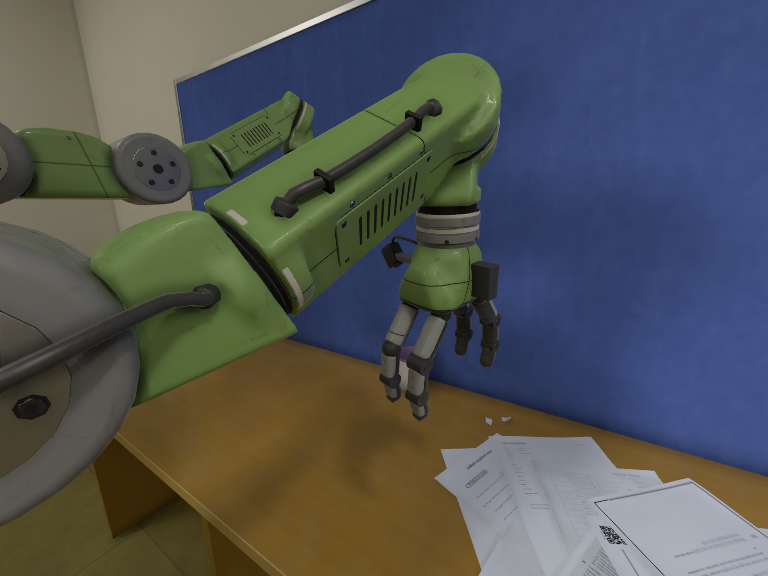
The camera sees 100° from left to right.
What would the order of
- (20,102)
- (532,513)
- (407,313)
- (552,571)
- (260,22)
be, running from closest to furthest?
(407,313) → (552,571) → (532,513) → (260,22) → (20,102)

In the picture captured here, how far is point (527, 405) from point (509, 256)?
362 millimetres

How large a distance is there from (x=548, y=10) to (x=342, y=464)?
3.054 feet

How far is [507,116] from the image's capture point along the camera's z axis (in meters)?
0.666

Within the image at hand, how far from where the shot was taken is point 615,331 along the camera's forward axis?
25.27 inches

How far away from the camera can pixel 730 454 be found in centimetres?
58.6

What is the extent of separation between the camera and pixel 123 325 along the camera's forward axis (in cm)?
10.6

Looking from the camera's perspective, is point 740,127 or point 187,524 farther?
point 187,524

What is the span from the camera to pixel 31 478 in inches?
3.96

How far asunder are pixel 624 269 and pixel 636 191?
5.65 inches

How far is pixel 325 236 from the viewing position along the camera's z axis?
6.81 inches

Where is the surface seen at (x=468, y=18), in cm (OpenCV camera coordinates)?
(17.6, -56.3, 66.8)

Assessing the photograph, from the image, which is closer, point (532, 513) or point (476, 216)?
point (476, 216)

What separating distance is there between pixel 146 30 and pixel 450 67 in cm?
175.8

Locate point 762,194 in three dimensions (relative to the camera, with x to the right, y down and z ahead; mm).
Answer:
(593, -146, 501)

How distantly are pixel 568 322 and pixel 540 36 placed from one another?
56.6cm

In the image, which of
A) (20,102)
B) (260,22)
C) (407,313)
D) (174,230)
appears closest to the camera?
(174,230)

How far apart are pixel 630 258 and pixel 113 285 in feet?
2.457

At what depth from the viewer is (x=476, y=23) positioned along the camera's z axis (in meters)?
0.662

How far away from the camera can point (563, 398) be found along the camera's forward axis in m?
0.721

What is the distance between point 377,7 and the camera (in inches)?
30.14

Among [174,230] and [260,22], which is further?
[260,22]

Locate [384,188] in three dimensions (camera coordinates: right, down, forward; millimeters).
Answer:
(0, -60, 192)
